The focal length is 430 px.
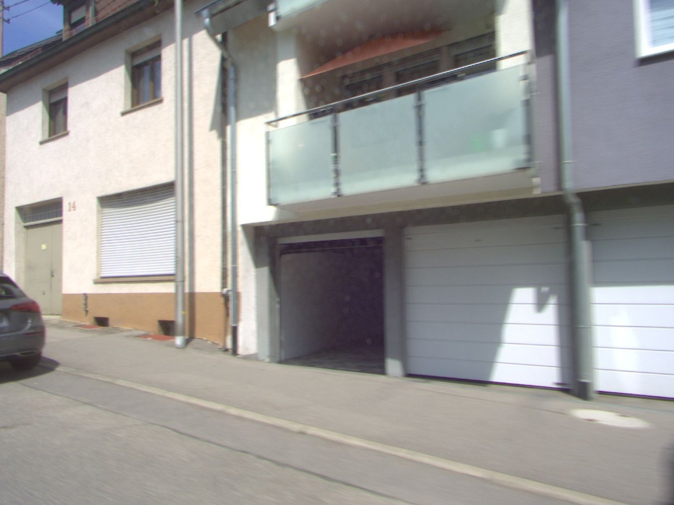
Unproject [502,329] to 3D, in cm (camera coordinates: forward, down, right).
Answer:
(606, 104, 231)

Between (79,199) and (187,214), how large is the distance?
154 inches

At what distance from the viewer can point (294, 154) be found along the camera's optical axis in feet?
21.4

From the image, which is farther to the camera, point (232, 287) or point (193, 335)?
point (193, 335)

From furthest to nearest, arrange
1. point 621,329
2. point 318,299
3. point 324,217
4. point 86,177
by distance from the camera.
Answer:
1. point 86,177
2. point 318,299
3. point 324,217
4. point 621,329

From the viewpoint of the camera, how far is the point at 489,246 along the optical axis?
622 cm

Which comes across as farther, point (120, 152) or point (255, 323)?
point (120, 152)

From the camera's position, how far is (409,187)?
5415 mm

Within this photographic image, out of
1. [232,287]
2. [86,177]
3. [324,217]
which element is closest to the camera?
[324,217]

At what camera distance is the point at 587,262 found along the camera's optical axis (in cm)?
530

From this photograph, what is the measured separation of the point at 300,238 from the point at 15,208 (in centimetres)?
946

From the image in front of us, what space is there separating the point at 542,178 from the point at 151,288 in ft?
24.6

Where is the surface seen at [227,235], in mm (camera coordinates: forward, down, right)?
(7796, -288, -1992)

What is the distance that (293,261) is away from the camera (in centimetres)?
873

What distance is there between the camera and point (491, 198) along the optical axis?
5.68 meters

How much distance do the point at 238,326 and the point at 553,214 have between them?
5217mm

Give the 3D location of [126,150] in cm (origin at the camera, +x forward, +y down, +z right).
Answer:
(955, -218, -468)

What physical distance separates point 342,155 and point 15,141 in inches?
446

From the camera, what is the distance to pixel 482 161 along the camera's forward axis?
4.93 metres

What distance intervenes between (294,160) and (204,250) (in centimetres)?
284

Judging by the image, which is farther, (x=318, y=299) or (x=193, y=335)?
(x=318, y=299)

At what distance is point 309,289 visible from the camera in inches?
362

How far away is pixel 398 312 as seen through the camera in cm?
655
